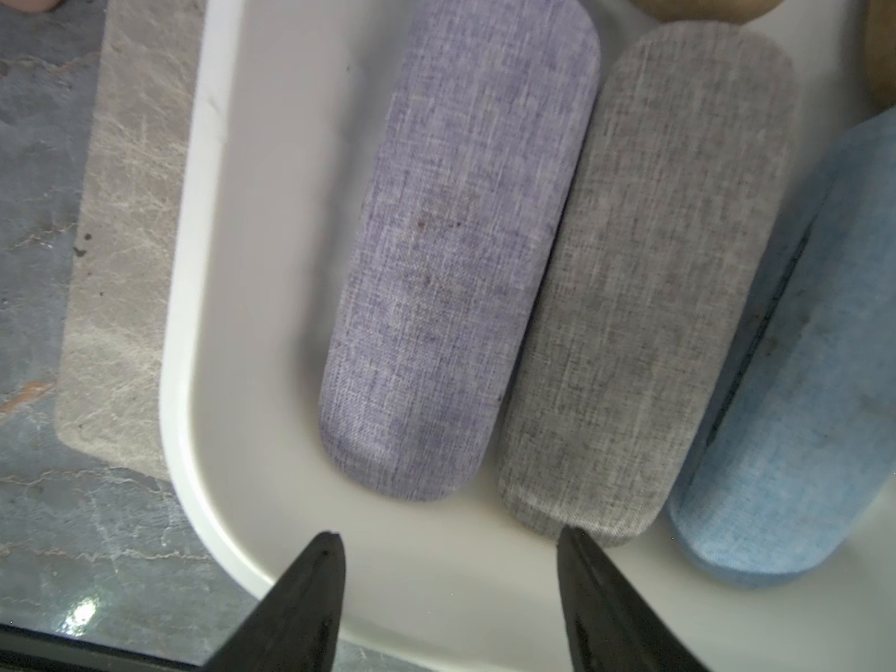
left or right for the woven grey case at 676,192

right

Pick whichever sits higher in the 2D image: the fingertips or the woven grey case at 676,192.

the woven grey case at 676,192

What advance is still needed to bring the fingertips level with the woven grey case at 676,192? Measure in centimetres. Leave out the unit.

4.9

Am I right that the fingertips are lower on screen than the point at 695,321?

yes

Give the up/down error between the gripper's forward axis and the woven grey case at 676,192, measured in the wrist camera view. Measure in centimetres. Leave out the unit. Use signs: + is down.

-7.4

